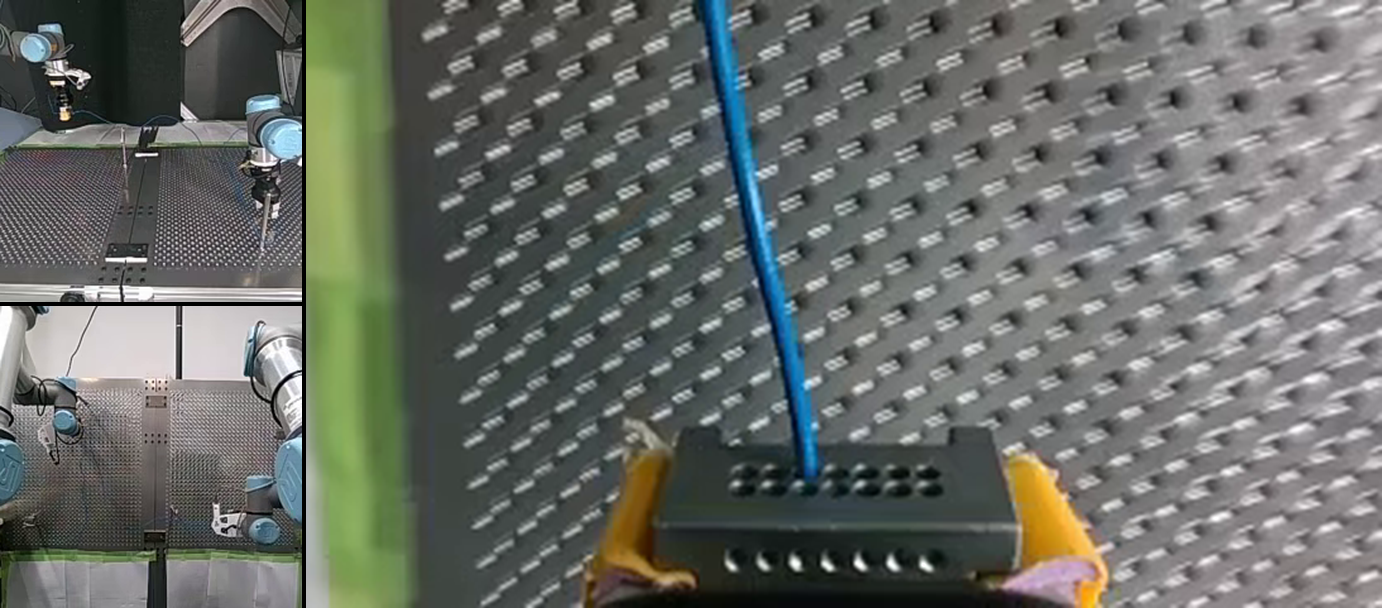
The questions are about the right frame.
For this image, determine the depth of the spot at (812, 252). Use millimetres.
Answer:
366 mm
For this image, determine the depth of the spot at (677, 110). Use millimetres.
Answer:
350 mm
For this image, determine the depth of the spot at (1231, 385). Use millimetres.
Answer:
364 mm
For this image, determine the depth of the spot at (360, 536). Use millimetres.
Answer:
436 mm
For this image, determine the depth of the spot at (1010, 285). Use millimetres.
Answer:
359 mm
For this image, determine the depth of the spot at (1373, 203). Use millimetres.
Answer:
337 mm
